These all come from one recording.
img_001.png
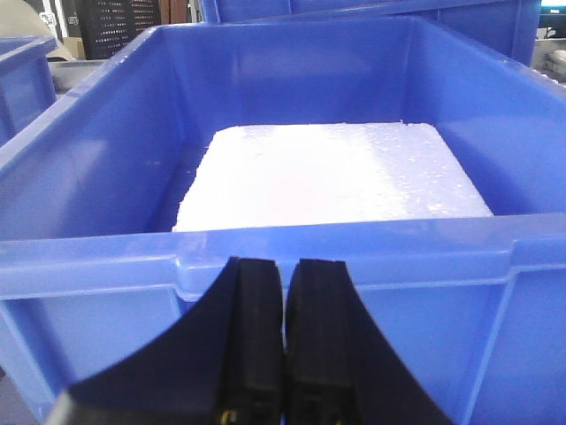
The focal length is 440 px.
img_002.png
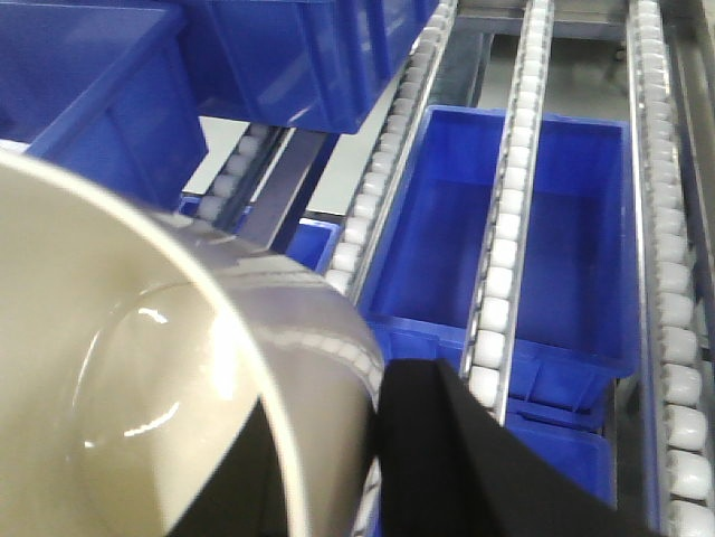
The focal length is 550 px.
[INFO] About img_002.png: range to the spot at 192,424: 16.0 centimetres.
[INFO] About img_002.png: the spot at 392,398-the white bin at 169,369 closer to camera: The spot at 392,398.
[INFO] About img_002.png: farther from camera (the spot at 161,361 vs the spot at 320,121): The spot at 320,121.
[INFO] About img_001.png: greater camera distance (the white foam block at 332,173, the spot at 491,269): The white foam block at 332,173.
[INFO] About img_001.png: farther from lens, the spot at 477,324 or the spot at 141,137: The spot at 141,137.
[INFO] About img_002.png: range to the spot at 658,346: 45.1 centimetres.
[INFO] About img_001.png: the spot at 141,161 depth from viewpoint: 43.8 centimetres.
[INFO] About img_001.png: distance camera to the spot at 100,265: 17.0 centimetres.
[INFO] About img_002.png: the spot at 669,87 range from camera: 67.7 centimetres.
